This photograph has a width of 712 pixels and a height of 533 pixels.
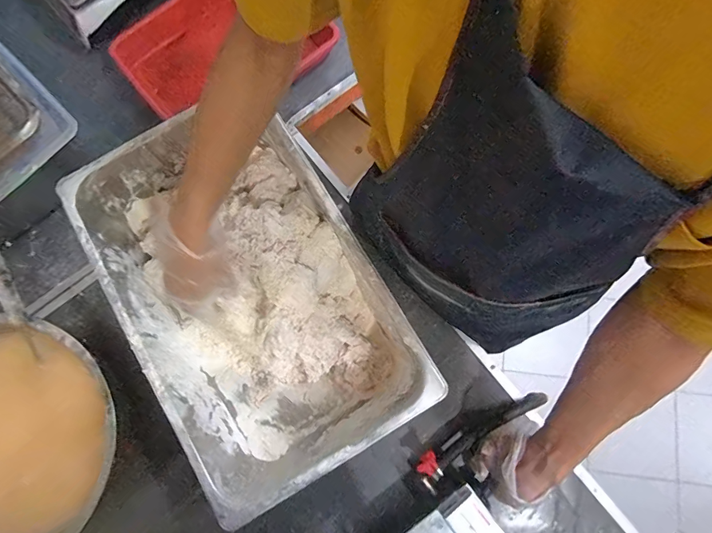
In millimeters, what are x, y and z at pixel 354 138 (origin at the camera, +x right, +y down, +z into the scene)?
(-4, -363, 1111)

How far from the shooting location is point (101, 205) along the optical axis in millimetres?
605

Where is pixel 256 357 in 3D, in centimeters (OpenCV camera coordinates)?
(-16.2, 14.9, 63.5)

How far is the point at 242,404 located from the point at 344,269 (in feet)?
0.919

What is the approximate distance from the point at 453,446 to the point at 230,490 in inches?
13.00

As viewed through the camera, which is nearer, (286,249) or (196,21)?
(286,249)

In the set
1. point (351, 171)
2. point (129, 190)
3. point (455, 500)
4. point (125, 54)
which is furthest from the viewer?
point (351, 171)

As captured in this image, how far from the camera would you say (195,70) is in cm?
78.8

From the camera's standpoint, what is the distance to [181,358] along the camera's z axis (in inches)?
22.68

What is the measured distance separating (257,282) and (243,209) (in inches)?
4.59

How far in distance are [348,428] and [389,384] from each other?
0.296 feet

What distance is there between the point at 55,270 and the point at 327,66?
0.600 metres

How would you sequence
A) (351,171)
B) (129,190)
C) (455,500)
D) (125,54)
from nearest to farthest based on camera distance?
(455,500) < (129,190) < (125,54) < (351,171)

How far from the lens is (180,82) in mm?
779

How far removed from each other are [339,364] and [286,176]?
317 millimetres

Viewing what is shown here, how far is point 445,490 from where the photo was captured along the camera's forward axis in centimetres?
56.9

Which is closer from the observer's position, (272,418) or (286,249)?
(286,249)

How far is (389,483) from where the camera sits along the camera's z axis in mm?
602

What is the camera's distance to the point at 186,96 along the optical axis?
0.793 m

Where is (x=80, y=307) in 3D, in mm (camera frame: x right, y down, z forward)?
(-468, 70, 664)

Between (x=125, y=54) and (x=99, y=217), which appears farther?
(x=125, y=54)

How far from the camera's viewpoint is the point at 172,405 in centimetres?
50.3

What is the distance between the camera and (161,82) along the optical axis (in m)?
0.761
